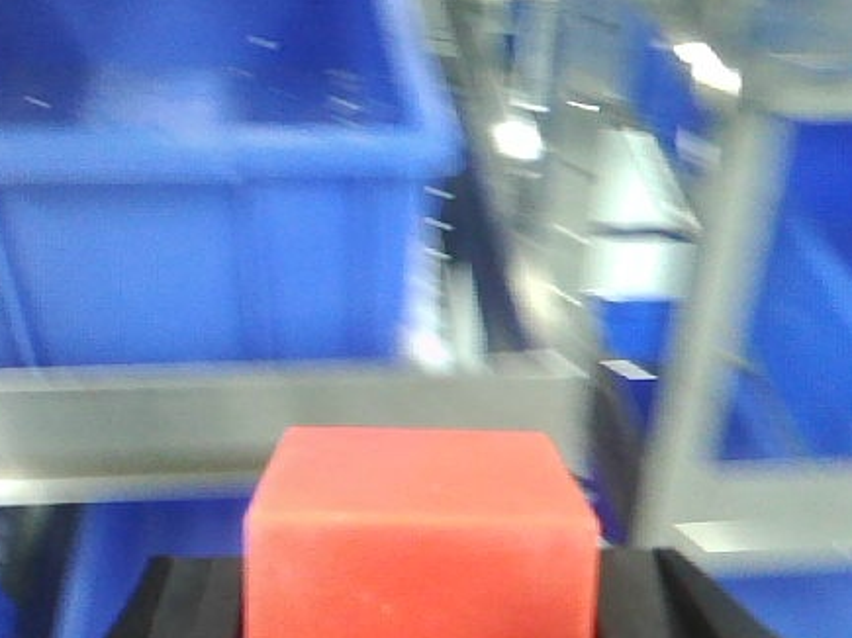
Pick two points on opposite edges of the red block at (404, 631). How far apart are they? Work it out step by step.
Real span ~ 3.5 cm
Endpoints: (245, 628), (592, 635)
Span in pixels = sqrt((592 - 245)**2 + (635 - 628)**2) = 347 px
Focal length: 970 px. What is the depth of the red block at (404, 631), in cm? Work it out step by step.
Depth = focal length * real span / span in pixels = 970 * 3.5 / 347 = 9.8 cm
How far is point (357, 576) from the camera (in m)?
0.095
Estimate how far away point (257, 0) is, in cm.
90.9
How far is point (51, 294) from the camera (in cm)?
55.9
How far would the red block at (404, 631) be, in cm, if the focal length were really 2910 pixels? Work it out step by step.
Depth = focal length * real span / span in pixels = 2910 * 3.5 / 347 = 29.4 cm
